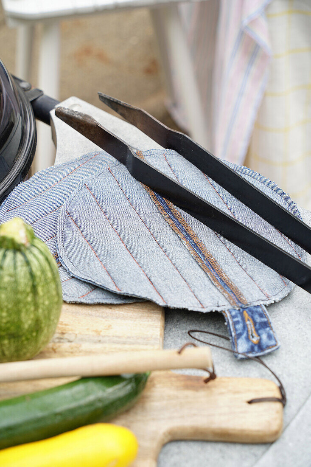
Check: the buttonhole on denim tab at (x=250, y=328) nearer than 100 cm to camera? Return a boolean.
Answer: true
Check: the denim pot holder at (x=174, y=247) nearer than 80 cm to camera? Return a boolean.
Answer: true
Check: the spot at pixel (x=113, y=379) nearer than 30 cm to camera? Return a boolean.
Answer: false
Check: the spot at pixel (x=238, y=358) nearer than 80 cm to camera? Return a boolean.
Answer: true
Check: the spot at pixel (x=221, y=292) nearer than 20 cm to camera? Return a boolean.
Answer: false
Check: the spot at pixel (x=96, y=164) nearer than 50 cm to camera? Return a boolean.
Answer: false
